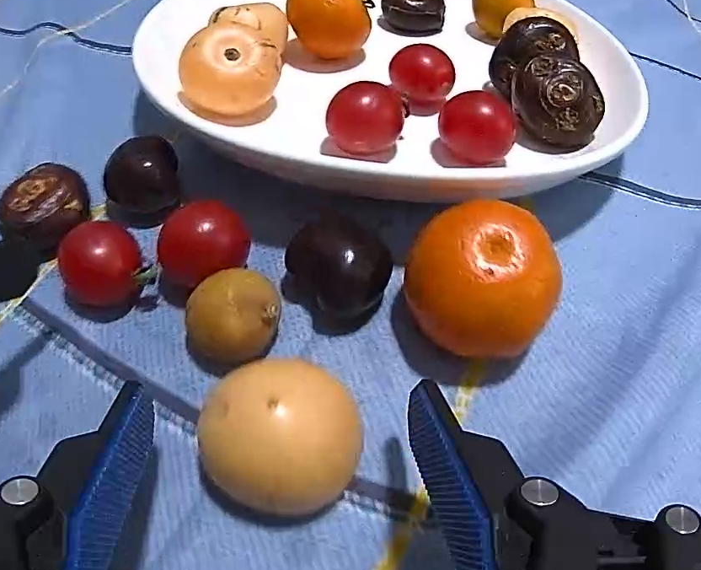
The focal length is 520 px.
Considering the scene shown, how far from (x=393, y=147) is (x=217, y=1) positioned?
0.16m

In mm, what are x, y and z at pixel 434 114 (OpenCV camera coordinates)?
(39, -77, 225)

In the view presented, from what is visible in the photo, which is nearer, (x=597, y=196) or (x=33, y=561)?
(x=33, y=561)

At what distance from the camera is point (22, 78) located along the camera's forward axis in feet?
0.86

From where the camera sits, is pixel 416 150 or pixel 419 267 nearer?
pixel 419 267

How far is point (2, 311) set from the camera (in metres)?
0.16

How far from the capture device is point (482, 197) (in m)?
0.17

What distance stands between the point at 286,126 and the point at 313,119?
14 millimetres

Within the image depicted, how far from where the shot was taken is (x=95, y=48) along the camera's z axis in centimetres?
28.7

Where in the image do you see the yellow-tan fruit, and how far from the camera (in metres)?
(280, 437), 0.109 metres

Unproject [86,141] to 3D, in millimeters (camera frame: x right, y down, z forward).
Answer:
(-128, -70, 224)

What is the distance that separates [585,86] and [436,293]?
0.13 m

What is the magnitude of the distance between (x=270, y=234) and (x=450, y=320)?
0.08m

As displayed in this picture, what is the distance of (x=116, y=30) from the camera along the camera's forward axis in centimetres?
30.1

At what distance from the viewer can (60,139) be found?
0.22 m

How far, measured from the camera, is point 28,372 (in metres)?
0.15

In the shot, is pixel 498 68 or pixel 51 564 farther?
pixel 498 68

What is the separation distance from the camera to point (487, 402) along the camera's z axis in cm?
15.3
